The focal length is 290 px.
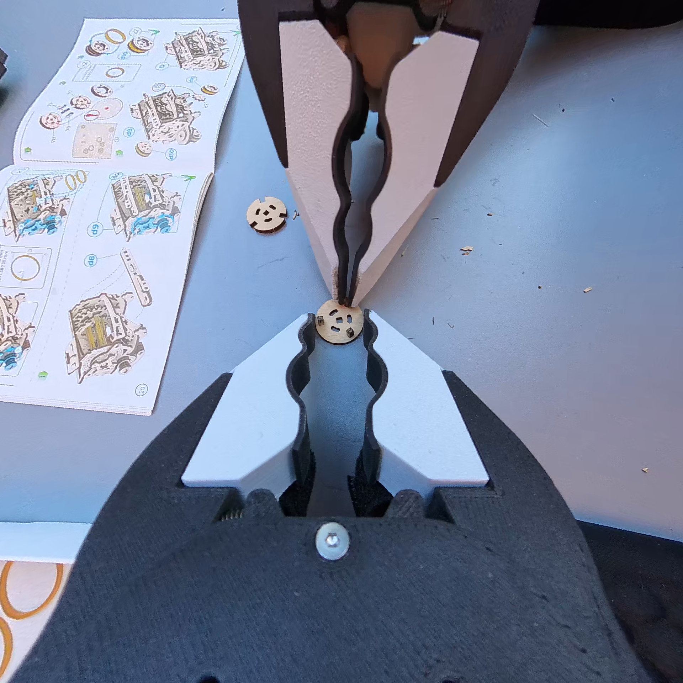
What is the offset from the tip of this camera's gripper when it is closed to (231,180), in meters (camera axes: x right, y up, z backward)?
(-0.071, 0.090, -0.033)

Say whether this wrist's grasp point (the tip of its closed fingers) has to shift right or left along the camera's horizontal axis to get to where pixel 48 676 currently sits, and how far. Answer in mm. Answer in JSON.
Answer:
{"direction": "left", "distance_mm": 39}

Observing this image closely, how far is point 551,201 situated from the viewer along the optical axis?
17.0cm

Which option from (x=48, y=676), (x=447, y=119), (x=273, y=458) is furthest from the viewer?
(x=447, y=119)

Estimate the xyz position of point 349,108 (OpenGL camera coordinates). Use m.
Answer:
(0.003, 0.083, -0.102)

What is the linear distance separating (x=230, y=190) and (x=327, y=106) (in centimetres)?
10.5

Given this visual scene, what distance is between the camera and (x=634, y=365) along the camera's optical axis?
14.2 cm

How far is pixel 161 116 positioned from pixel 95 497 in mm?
236

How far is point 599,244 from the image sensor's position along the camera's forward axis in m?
0.161

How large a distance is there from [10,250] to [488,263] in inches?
11.16

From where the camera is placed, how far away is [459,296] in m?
0.156

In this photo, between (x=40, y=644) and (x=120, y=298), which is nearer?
(x=40, y=644)

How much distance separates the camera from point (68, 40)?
9.09 inches

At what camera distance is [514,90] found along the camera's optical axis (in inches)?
7.65

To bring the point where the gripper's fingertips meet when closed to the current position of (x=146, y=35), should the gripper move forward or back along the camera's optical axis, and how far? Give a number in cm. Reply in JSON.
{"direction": "forward", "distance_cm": 7.6}

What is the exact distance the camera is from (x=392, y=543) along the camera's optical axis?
0.163 ft

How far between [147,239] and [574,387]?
0.247 m

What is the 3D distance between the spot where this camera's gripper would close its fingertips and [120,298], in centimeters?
12.6

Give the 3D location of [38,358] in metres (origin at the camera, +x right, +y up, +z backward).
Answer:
(-0.166, -0.009, -0.157)

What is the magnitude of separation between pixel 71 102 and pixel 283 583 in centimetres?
32.0

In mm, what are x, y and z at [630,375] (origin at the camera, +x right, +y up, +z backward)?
(142, -16, -140)

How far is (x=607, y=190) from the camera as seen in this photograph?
0.170 metres

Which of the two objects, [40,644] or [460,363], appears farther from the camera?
[460,363]

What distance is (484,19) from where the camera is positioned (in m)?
0.086

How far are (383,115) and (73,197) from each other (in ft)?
0.654

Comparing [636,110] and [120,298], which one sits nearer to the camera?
[120,298]

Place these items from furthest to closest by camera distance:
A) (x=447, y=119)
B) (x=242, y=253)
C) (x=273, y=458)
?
1. (x=242, y=253)
2. (x=447, y=119)
3. (x=273, y=458)
